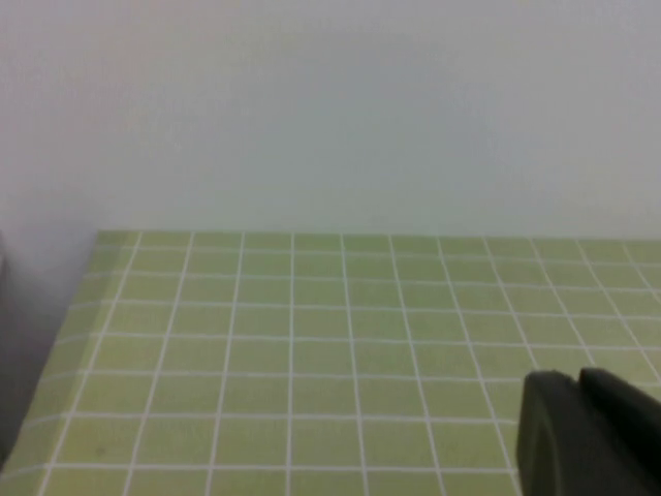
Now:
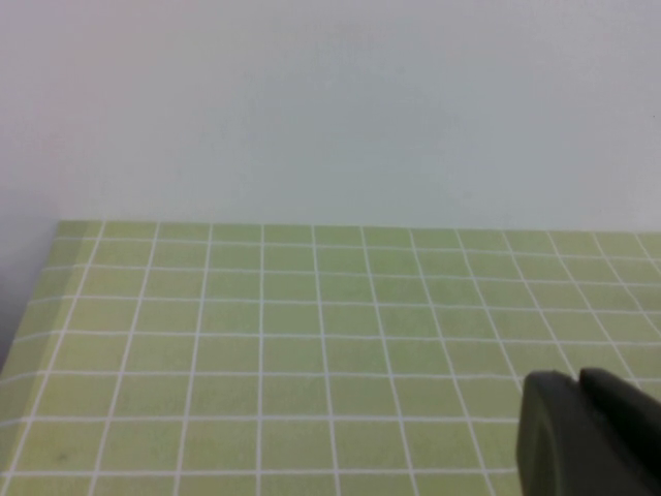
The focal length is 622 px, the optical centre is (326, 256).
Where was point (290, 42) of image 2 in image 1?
[319, 56]
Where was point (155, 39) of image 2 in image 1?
[190, 55]
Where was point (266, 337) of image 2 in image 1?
[296, 340]
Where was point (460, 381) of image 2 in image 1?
[487, 384]
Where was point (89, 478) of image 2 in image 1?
[126, 471]
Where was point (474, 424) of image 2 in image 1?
[501, 425]
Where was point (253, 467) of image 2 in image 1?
[283, 463]
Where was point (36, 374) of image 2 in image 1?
[76, 373]
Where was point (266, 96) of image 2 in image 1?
[296, 108]
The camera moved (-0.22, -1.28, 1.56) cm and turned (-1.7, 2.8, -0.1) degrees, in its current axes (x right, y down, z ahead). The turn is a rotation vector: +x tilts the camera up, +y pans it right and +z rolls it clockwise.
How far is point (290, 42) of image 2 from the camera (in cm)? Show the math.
Match in image 1: (319, 56)
Lens distortion: small
Without the rotation = (319, 56) rotated by (1.7, -2.8, 0.1) degrees = (289, 35)
Shift in y = 35 - 42 = -7 px, too small to triangulate
Depth by eye ≈ 63.2 cm
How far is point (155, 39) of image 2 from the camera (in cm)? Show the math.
Match in image 1: (190, 55)
Lens distortion: small
Without the rotation = (190, 55) rotated by (1.7, -2.8, 0.1) degrees = (157, 32)
Shift in y = 32 - 39 = -7 px, too small to triangulate
Depth by eye ≈ 62.2 cm
